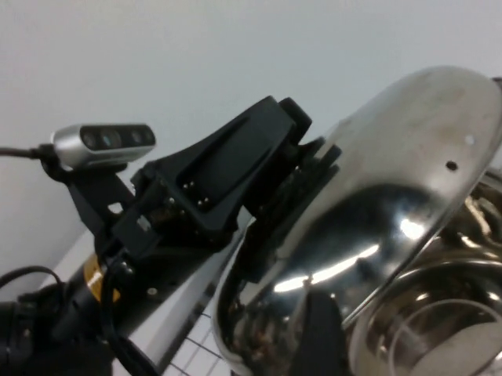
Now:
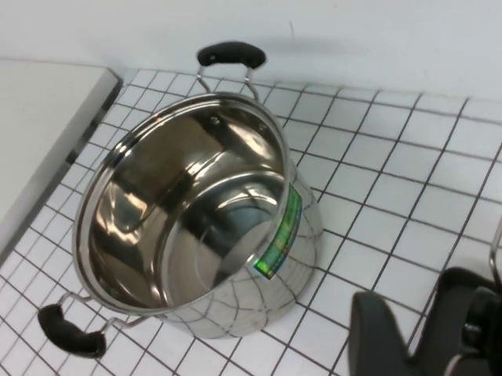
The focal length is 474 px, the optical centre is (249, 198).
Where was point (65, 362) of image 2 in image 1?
out of view
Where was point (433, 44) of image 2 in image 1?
out of view
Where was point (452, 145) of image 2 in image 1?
out of view
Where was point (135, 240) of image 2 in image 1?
hidden
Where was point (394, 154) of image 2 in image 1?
out of view
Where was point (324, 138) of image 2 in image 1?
out of view
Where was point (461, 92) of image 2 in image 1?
out of view
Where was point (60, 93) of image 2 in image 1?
hidden
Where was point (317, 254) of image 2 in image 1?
out of view
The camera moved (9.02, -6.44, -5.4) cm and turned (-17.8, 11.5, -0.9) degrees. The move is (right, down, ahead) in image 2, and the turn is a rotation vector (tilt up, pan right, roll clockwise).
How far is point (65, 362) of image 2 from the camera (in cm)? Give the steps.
Same point in image 1: out of view, so can't triangulate
Depth: about 56.1 cm
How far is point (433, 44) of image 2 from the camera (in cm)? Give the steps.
Same point in image 1: out of view, so can't triangulate
Depth: about 44.1 cm
